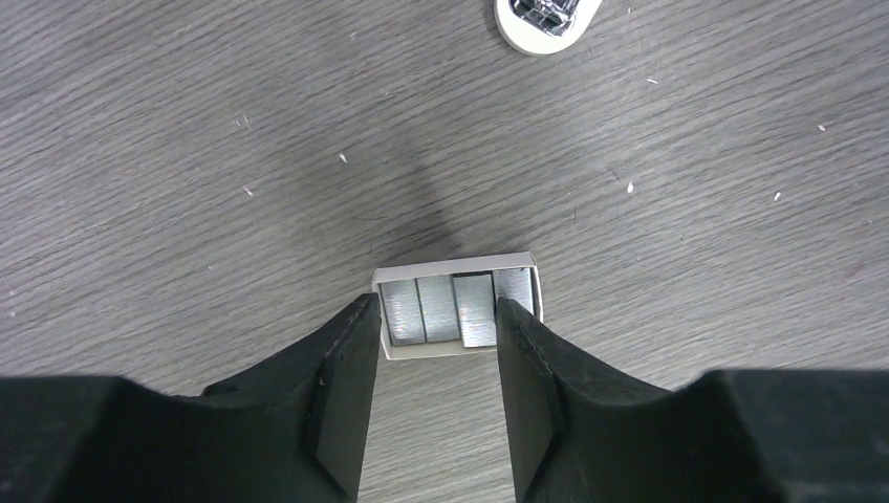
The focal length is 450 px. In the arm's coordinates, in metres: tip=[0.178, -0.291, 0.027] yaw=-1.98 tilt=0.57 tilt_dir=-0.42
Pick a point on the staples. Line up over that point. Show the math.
Staples: at (458, 307)
Where the gripper would land: (434, 305)
Gap right in the picture ≈ 0.008 m
Gap up in the picture ≈ 0.000 m
Picture right, in the arm's axes = (cos(yaw), sin(yaw)) = (cos(-1.98), sin(-1.98)) = (-0.398, -0.917)
Picture up, in the arm's axes = (-sin(yaw), cos(yaw)) = (0.917, -0.398)
Move = gap right × picture right + gap up × picture up = 0.008 × (-0.398, -0.917) + 0.000 × (0.917, -0.398) = (-0.003, -0.007) m
New position = tip + move = (0.178, -0.291) + (-0.003, -0.007) = (0.175, -0.298) m
Distance to move = √((-0.003)² + (-0.007)²) = 0.008 m
Lined up to begin with (within 0.02 m)? 0.008 < 0.02, so yes
